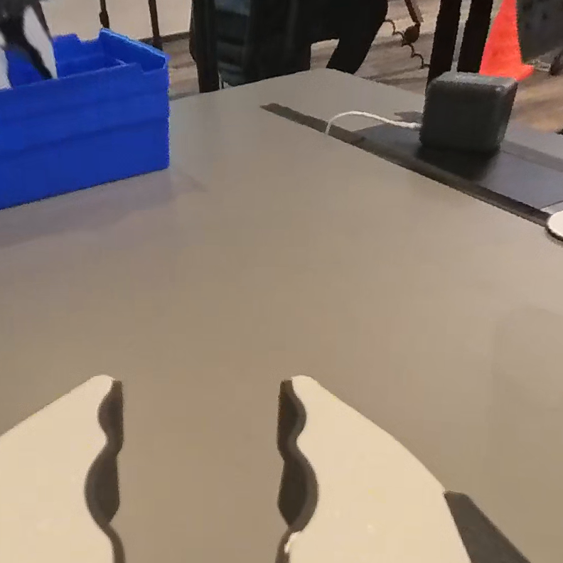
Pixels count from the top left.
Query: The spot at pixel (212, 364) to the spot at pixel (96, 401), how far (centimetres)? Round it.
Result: 24cm
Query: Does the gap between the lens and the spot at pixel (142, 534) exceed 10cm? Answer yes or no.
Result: Yes
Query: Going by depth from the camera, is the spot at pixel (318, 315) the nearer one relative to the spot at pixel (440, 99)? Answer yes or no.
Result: Yes
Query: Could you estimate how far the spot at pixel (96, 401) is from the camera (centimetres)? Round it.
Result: 11cm
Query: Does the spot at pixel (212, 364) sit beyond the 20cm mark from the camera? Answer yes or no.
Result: Yes
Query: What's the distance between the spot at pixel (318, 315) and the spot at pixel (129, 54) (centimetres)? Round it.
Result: 44cm
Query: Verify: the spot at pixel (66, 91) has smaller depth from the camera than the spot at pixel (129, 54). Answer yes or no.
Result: Yes
